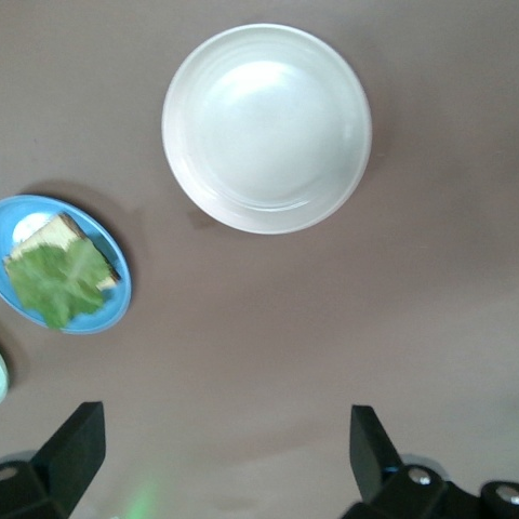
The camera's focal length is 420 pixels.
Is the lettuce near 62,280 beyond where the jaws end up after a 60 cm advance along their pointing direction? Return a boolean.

False

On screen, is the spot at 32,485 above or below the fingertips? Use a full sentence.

The spot at 32,485 appears below the fingertips in the image.

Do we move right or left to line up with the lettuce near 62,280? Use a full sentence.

To bring the tool in line with the lettuce near 62,280, nudge it left.

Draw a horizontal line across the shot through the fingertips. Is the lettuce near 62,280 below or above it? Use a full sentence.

The lettuce near 62,280 appears above the fingertips in the shot.

